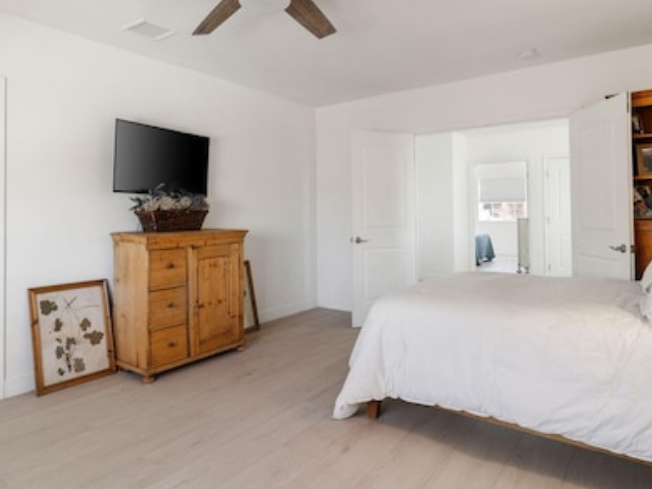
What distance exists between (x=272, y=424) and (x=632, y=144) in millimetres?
3416

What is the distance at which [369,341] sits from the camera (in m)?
2.51

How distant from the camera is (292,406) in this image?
277 centimetres

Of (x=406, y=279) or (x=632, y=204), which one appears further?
(x=406, y=279)

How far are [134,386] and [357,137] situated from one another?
10.3ft

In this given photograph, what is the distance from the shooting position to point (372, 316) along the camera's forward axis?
8.39 ft

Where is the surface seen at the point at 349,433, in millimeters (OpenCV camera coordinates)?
(114, 1000, 2470)

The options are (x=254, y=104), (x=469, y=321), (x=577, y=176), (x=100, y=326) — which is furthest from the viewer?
(x=254, y=104)

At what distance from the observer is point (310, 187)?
17.7ft

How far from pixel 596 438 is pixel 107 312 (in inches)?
121

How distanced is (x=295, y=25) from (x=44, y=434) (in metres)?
2.94

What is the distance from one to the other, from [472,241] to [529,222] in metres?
0.93

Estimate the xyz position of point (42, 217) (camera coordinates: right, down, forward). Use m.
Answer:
(-2.01, -0.19, 2.96)

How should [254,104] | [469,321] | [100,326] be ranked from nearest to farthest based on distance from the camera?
1. [469,321]
2. [100,326]
3. [254,104]

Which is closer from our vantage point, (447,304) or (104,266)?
(447,304)

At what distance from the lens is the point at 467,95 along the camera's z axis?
4411 millimetres

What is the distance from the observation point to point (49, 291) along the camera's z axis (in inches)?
117

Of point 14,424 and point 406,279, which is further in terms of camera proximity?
point 406,279

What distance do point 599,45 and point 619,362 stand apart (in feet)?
9.26

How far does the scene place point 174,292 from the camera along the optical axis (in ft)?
10.7

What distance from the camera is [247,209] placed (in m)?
4.56

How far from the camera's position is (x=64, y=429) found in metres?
2.42

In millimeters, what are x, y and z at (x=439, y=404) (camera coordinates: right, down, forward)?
(559, 794, 2339)
